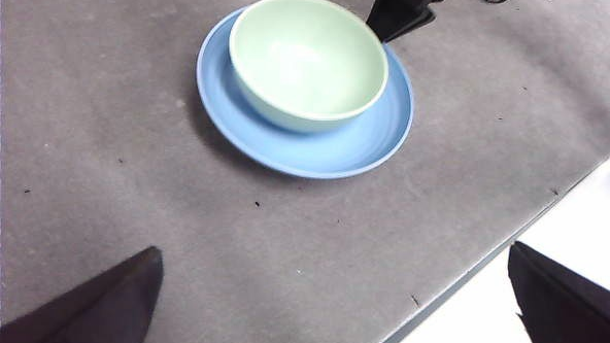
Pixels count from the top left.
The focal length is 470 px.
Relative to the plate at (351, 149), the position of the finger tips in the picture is lower.
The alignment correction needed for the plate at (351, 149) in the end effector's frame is 0.013 meters to the right and 0.094 meters down.
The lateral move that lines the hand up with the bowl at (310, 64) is 0.029 meters to the left.
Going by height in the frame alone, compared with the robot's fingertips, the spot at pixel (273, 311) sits lower.
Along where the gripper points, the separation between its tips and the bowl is 0.383 meters.
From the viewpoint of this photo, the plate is 0.456 meters away.
